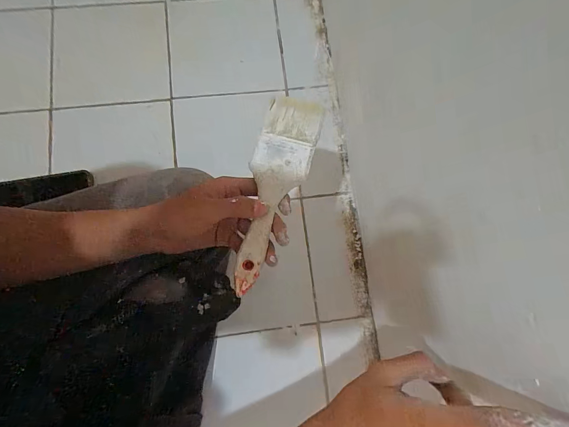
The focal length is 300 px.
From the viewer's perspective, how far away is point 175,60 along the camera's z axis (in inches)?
32.08

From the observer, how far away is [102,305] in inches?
13.40

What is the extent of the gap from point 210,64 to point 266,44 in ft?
0.59

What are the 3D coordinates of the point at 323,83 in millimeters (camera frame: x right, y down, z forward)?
(69, -231, 537)

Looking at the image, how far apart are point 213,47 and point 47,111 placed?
402 mm

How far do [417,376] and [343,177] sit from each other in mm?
327

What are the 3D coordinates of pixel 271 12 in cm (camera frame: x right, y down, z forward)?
(-2.7, -40.6, 60.9)

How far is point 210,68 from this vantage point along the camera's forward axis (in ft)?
2.65

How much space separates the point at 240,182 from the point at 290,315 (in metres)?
0.25

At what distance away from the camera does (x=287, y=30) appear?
60.1cm

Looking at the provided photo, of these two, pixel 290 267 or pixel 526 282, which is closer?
pixel 526 282

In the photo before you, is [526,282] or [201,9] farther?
[201,9]

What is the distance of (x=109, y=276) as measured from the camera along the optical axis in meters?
0.34

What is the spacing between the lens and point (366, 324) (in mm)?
472

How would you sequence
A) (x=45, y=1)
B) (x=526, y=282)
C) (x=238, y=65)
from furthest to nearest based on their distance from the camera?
1. (x=238, y=65)
2. (x=45, y=1)
3. (x=526, y=282)

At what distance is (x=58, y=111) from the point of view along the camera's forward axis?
1.656 feet

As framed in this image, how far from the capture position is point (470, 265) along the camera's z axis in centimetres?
25.4

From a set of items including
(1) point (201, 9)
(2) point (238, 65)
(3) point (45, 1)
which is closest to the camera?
(3) point (45, 1)

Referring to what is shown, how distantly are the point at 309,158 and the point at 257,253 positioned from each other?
11.2 cm

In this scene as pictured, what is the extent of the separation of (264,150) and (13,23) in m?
0.59

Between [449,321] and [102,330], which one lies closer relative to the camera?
[449,321]

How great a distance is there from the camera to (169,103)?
52.0cm

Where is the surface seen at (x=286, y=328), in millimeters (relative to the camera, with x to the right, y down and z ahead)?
(3, 178, 468)
